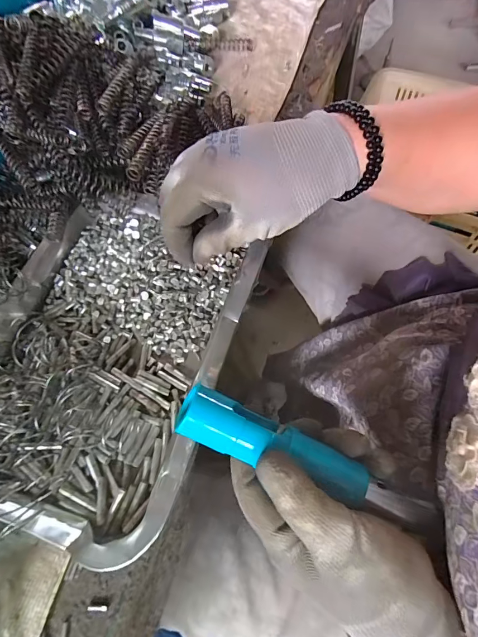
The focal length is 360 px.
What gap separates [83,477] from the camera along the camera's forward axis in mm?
243

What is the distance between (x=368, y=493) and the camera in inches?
8.88

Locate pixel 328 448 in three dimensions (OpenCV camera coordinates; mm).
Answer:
(56, 80, 227)

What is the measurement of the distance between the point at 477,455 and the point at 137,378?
22.1 cm

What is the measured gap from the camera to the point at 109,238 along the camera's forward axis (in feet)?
1.024

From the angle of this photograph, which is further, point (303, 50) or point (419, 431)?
point (303, 50)

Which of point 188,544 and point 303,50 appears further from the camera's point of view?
point 303,50

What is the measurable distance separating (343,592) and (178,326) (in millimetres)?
194

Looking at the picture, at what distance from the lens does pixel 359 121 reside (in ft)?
0.724

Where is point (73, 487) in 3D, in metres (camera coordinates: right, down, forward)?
(-0.103, 0.105, 0.239)

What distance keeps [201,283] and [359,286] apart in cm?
22.8

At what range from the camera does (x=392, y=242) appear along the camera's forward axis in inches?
16.52

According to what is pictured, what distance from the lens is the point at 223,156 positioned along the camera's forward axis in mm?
218

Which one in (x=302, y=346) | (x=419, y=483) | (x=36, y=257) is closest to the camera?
(x=419, y=483)

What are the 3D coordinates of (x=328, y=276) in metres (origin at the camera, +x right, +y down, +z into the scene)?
(0.114, -0.055, 0.449)

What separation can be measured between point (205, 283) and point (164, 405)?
0.319 feet

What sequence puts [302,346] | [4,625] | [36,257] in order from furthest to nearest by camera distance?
1. [302,346]
2. [36,257]
3. [4,625]

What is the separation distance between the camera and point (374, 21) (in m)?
1.274

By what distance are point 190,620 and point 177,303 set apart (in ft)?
0.890

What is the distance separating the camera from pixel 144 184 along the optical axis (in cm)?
32.2

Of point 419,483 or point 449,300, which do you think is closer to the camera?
point 419,483

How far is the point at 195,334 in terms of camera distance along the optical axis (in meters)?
0.282

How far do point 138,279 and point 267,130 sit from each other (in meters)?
0.150
